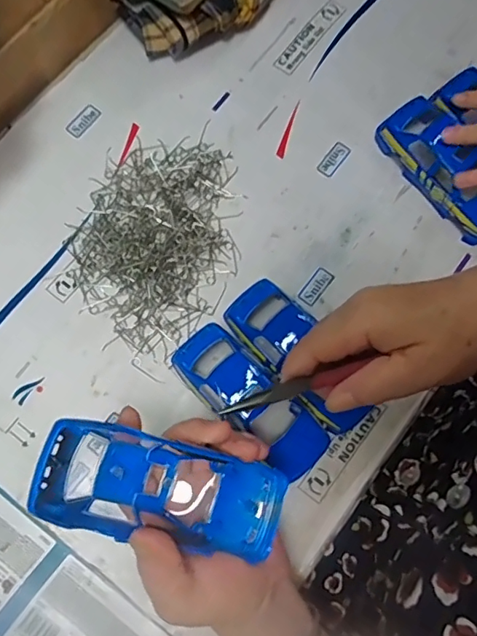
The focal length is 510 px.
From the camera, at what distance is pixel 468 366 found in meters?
0.27

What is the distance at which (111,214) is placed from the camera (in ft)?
1.42

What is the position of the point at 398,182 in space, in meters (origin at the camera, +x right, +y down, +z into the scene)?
(0.137, -0.115, 0.452)

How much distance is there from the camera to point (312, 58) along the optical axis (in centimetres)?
48.4

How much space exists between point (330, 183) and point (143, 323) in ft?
0.65

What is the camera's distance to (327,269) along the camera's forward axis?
42.7cm

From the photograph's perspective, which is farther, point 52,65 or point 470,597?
point 52,65

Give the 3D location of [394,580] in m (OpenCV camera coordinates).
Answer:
(0.091, 0.153, 0.293)

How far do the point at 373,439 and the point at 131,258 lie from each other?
0.772 ft

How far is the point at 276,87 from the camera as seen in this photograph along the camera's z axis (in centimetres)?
47.9

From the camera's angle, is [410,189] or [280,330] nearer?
[280,330]

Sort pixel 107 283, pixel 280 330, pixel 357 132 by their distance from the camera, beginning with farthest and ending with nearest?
pixel 357 132, pixel 107 283, pixel 280 330

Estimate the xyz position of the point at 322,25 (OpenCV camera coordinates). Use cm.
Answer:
(7.7, -26.8, 49.3)

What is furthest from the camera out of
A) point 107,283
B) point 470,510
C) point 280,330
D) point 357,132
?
point 357,132

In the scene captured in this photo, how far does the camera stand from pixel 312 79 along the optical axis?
1.569 feet

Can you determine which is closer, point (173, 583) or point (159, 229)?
point (173, 583)

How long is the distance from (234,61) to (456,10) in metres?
0.23

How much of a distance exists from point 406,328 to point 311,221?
19.0 centimetres

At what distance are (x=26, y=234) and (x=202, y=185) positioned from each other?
15.2 centimetres

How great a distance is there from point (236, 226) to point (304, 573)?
0.28 meters

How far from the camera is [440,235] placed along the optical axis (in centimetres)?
44.2

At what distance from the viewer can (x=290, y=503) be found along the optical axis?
372 millimetres

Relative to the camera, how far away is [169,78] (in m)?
0.48
